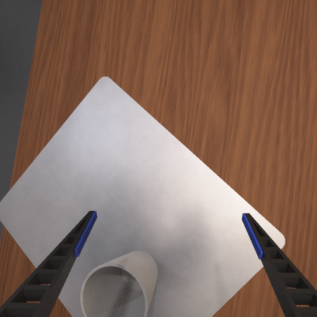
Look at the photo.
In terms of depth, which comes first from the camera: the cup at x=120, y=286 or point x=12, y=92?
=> the cup at x=120, y=286
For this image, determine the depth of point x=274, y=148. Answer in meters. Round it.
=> 0.27 m
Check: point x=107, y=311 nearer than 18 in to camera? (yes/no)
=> yes
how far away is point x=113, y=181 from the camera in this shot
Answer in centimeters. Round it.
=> 33 cm
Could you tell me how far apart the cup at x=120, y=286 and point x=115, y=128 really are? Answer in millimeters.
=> 220 mm
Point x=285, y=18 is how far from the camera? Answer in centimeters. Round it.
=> 28 cm
